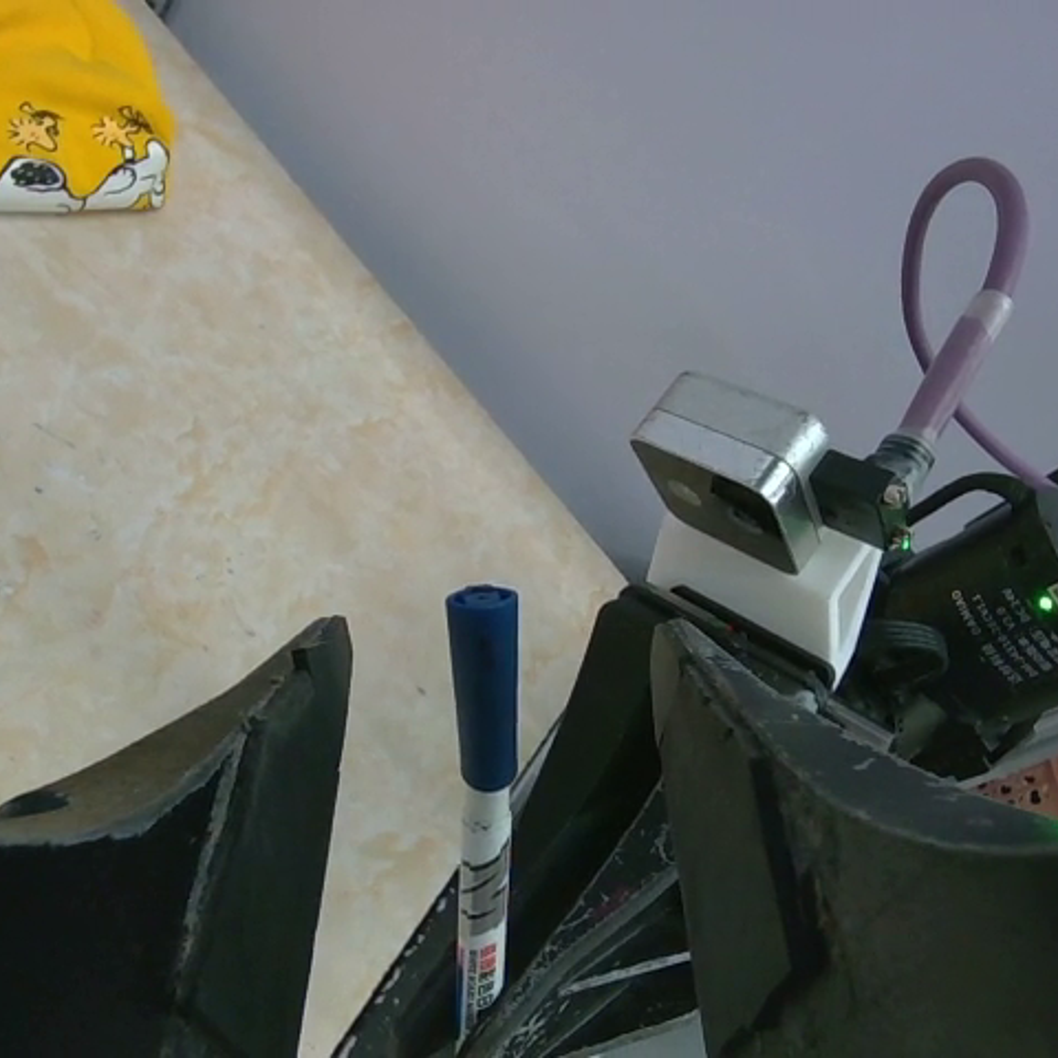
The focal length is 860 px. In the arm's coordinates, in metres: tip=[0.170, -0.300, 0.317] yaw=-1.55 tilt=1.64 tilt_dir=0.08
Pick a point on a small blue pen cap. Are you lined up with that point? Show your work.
Small blue pen cap: at (479, 611)
Spot straight below the gripper: (11, 1031)
Offset right in the picture ≈ -0.011 m (measured parallel to the ground, though from here the point appears right of the landing spot)
Offset up in the picture ≈ -0.005 m (measured parallel to the ground, though from here the point appears above the landing spot)
Picture right, in the arm's axes = (cos(yaw), sin(yaw)) = (cos(-1.55), sin(-1.55)) = (0.021, -1.000)
Picture up, in the arm's axes = (-sin(yaw), cos(yaw)) = (1.000, 0.021)
Move = offset right × picture right + offset up × picture up = -0.011 × (0.021, -1.000) + (-0.005) × (1.000, 0.021) = (-0.005, 0.011) m
Target = tip + move = (0.170, -0.300) + (-0.005, 0.011) = (0.165, -0.289) m
Distance to move = √((-0.005)² + 0.011²) = 0.012 m
Lined up (within 0.02 m)? 0.012 < 0.02, so yes
